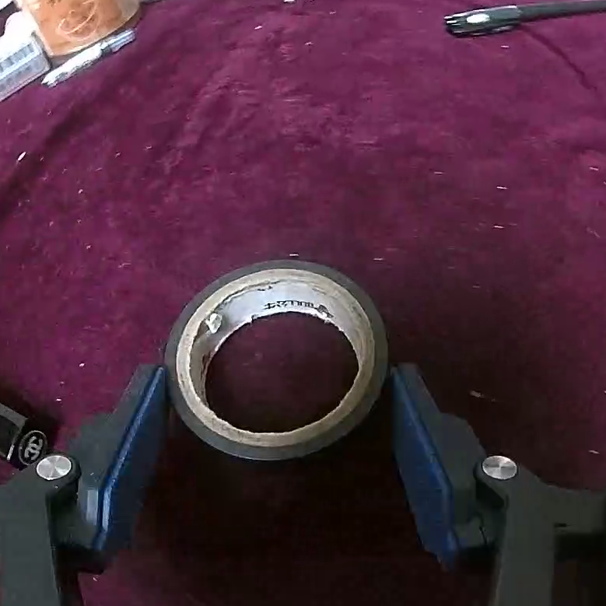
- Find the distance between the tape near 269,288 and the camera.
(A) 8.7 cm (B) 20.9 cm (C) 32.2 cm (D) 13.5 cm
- D
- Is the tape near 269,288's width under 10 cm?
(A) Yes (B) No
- A
